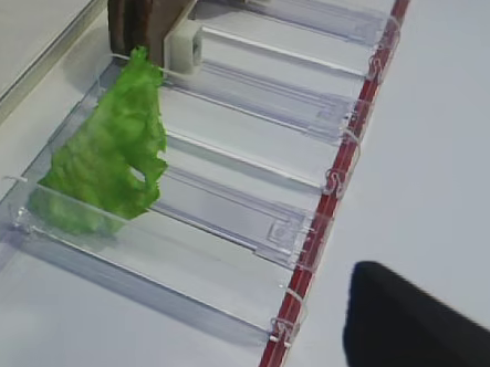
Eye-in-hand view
How far forward must the end effector still travel before its fingertips draw level with the bulky cabbage leaves at (110, 145)? I need it in centimeters. Roughly is fine.
=> 17
Which direction, left or right, aligns the end effector with the bulky cabbage leaves at (110, 145)?
=> left
